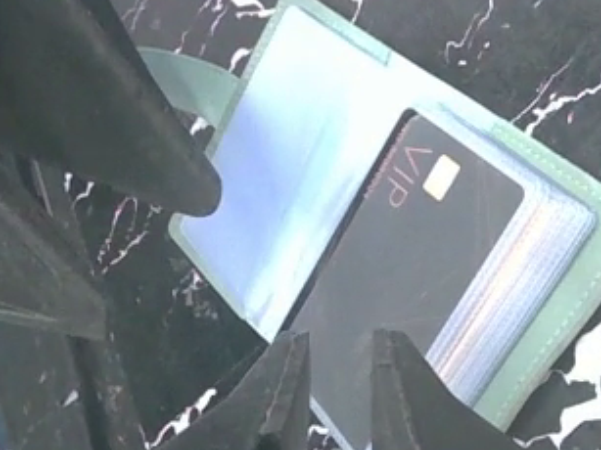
Of point (382, 106) and point (83, 423), the one farther from the camera is point (83, 423).
Seen from the camera, point (118, 89) lies at a depth of 244 mm.
Of point (177, 132) and point (237, 278), the camera is closer to point (177, 132).
From the lens, point (30, 18) is about 240 mm away.
